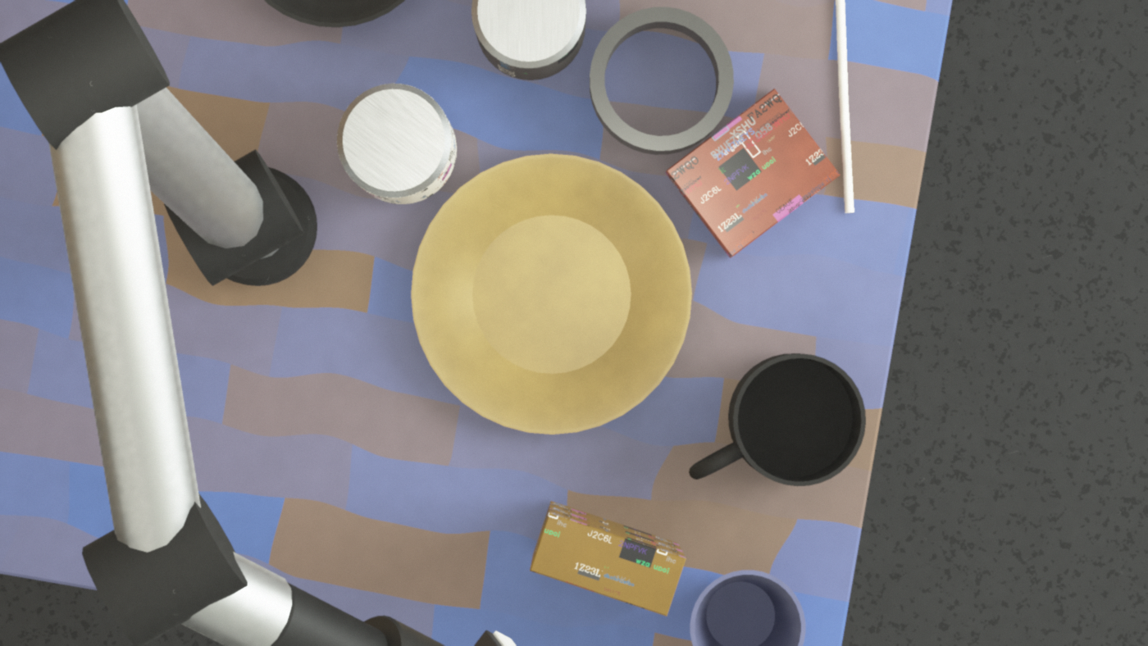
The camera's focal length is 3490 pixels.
Where along the depth axis is the spot at (882, 421), counting from the camera? A rough figure will do.
Answer: 10 feet
Camera distance of the plate at (551, 293)? A rough figure will do.
Answer: 8 feet
From where this photo was taken, how far away is the spot at (852, 607)? A rough figure will do.
Answer: 10 feet
If I'm looking through this camera, how far away is the cup at (748, 612)? A rough figure will do.
Answer: 8 feet
Is the box at (752, 173) nearer to the point the photo was taken from than the spot at (986, 50)? Answer yes or no.
Answer: yes
Compute the norm of the vector from the cup at (748, 612) to the box at (752, 173). A rough figure will do.
Answer: 1 foot
